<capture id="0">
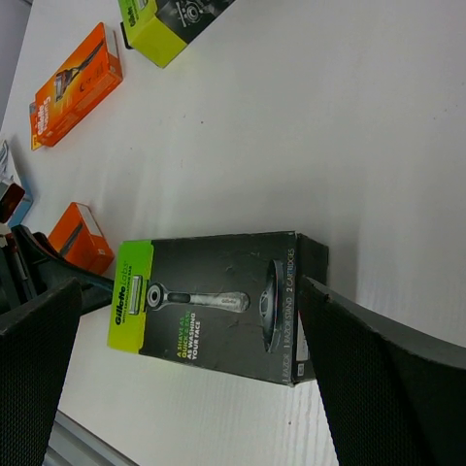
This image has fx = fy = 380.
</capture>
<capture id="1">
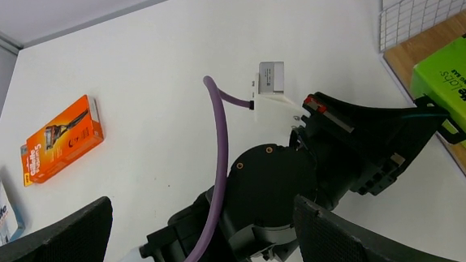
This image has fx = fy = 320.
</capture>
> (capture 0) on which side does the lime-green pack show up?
left
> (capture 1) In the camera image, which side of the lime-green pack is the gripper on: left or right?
left
